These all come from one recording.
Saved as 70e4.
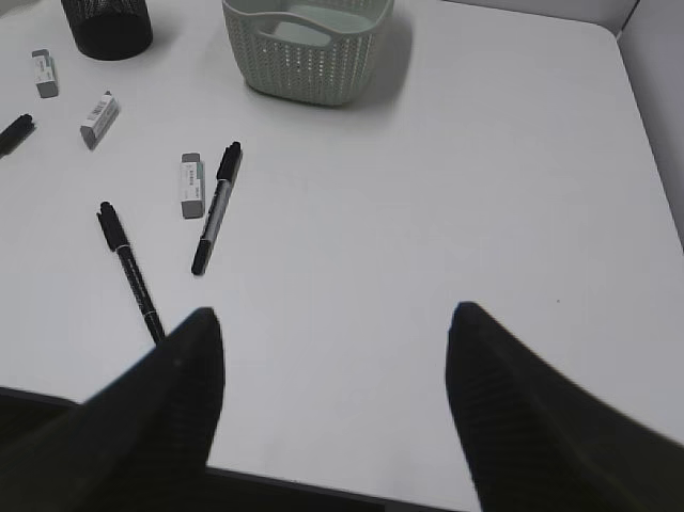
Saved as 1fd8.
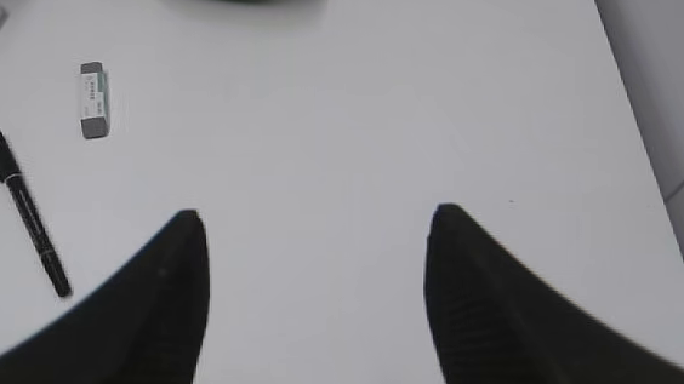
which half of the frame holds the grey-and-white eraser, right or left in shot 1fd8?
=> Left.
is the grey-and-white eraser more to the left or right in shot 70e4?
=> Left.
